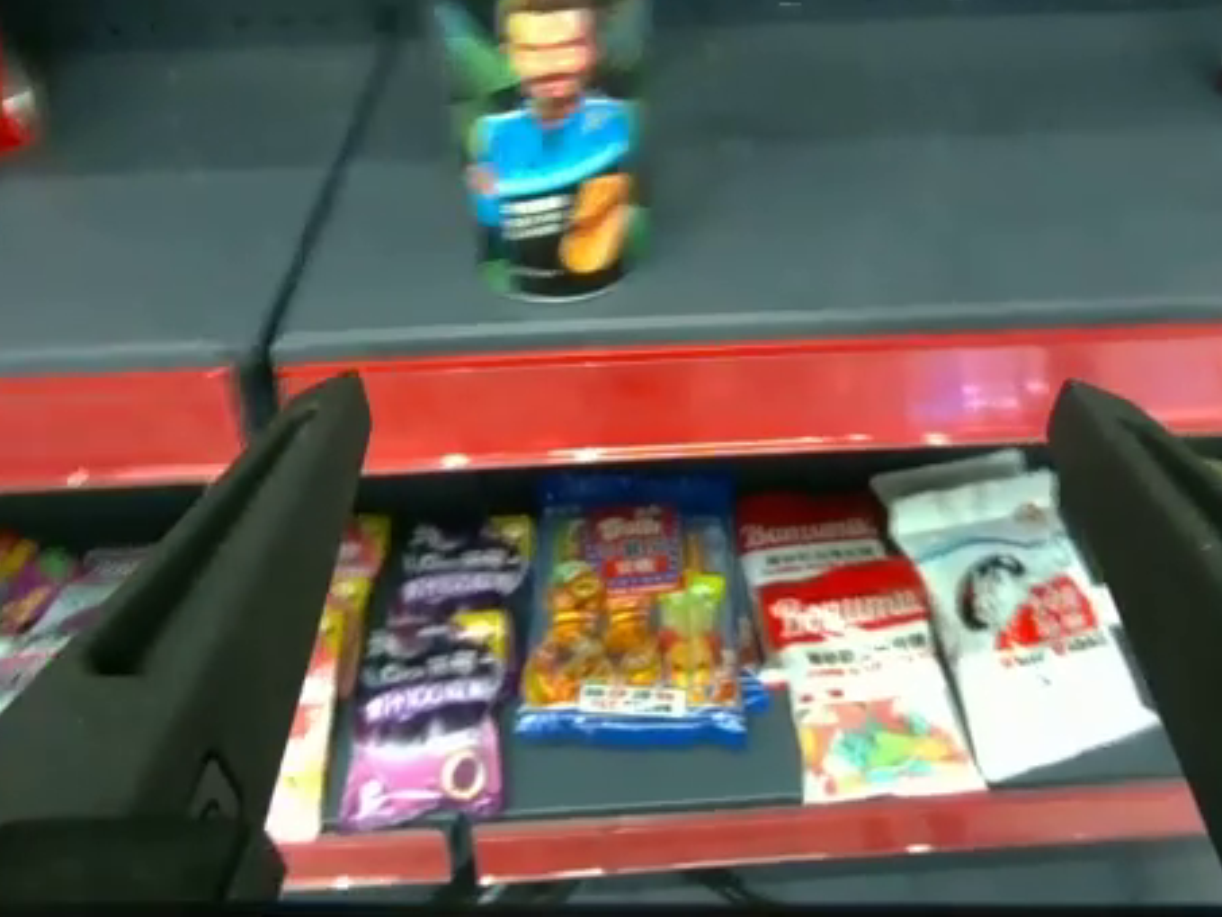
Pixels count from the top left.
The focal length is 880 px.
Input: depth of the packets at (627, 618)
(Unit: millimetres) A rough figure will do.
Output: About 668 millimeters
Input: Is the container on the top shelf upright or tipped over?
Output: Upright
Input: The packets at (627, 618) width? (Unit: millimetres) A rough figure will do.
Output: About 162 millimeters
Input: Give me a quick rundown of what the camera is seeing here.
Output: Two dark shelves with red front edges, seen between two dark gripper fingers. The lower shelf holds a row of colourful candy or snack packets, including purple, blue, red and white ones. A blurry container with a person printed on it stands on the upper shelf.
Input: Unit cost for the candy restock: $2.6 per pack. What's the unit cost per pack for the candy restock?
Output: It's $2.6 per pack.
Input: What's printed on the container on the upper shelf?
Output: It has a picture of a person in a blue top on it.
